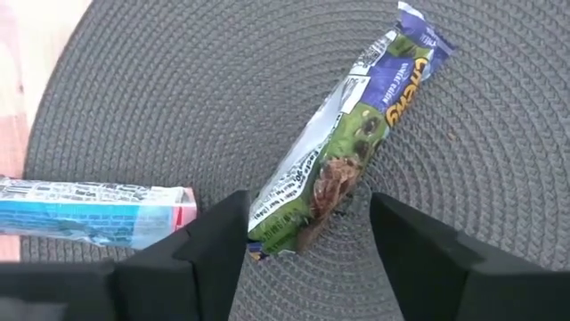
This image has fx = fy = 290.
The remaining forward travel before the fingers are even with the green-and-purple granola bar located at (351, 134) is 2.0 centimetres.
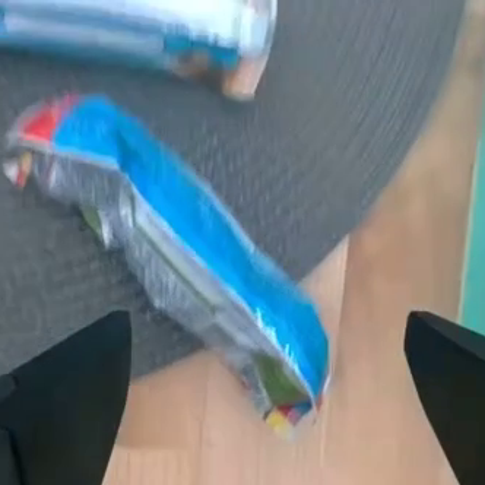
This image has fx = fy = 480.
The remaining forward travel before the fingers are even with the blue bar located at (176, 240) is 3.1 centimetres.
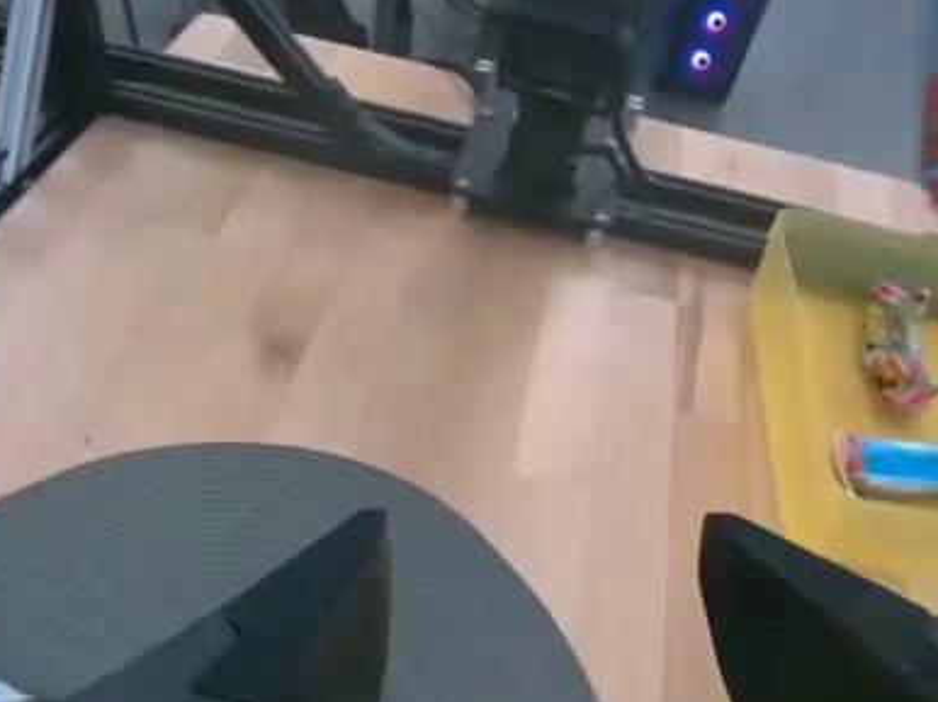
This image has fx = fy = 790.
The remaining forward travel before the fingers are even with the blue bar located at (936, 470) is 33.5 centimetres.
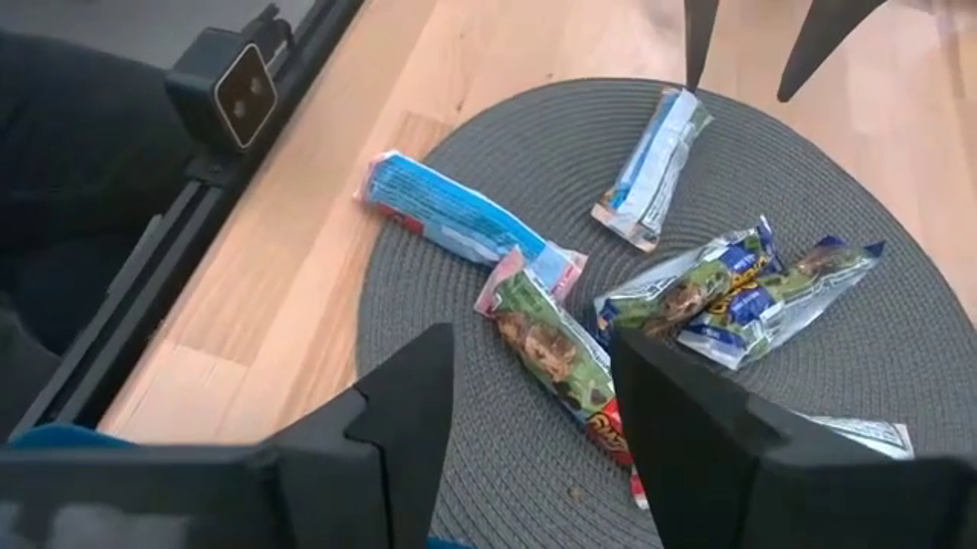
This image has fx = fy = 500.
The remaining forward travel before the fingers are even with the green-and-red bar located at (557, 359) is 10.9 centimetres.
